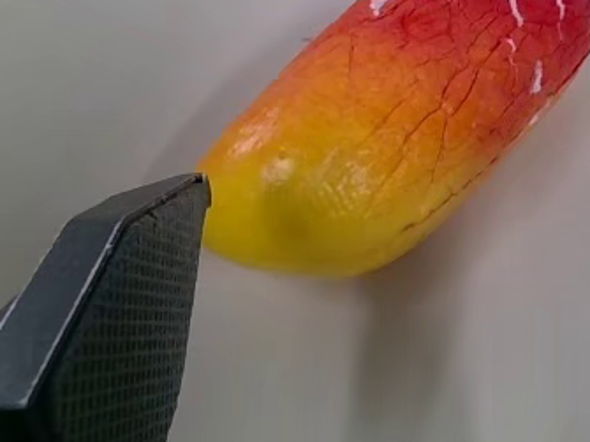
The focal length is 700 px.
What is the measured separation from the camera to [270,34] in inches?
8.00

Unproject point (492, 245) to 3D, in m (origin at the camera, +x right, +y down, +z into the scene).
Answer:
(0.045, 0.006, 0.157)

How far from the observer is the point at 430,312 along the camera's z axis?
0.494 feet

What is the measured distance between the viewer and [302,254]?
0.440 feet

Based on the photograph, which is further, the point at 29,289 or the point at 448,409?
the point at 448,409

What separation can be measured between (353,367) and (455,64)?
65 millimetres

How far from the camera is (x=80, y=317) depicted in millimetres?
66

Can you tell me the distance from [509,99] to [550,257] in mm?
39

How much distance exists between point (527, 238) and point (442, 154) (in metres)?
0.040

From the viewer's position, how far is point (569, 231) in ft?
0.513

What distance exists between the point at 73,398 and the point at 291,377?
0.084 m

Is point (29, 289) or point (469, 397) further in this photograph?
point (469, 397)

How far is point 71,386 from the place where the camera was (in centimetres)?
6.5

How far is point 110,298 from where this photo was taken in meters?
0.071

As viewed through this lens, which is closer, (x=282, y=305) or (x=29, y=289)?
(x=29, y=289)

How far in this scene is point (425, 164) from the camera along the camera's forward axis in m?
0.130

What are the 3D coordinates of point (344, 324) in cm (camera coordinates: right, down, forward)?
(1.1, 2.2, 15.1)

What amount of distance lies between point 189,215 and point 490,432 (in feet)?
0.255

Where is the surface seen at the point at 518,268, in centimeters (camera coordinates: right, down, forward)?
(5.0, 1.1, 15.3)

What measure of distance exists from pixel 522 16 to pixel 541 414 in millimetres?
82

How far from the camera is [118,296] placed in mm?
73
